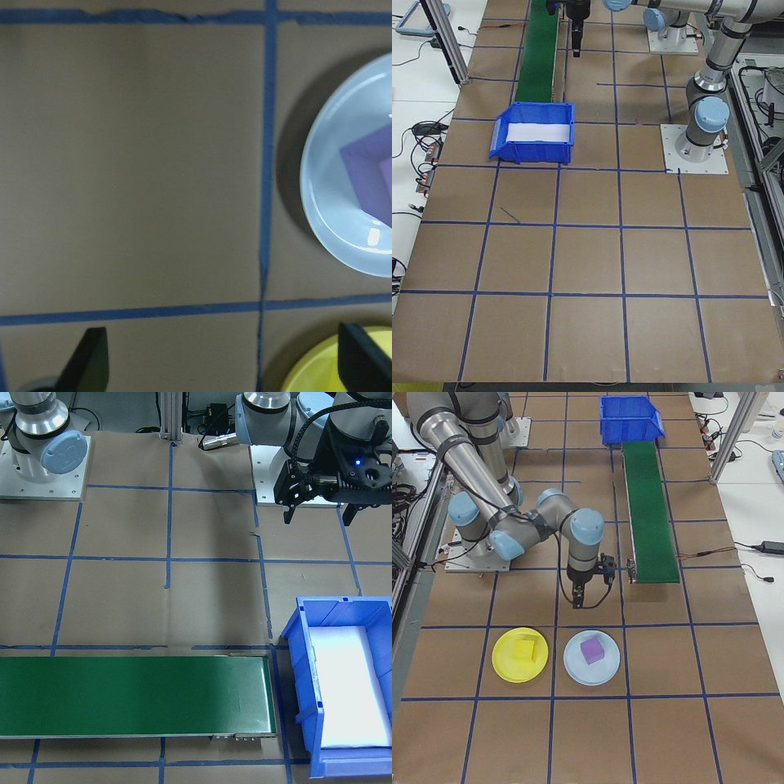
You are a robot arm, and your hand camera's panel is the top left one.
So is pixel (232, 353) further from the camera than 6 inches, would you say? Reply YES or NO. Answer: YES
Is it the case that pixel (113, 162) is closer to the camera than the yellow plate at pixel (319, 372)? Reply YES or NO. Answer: YES
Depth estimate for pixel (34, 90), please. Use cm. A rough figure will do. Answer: 28 centimetres
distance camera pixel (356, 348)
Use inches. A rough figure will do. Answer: 5 inches
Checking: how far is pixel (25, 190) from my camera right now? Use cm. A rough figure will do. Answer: 30 centimetres
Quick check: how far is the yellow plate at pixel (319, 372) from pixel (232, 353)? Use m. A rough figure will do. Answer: 0.09 metres
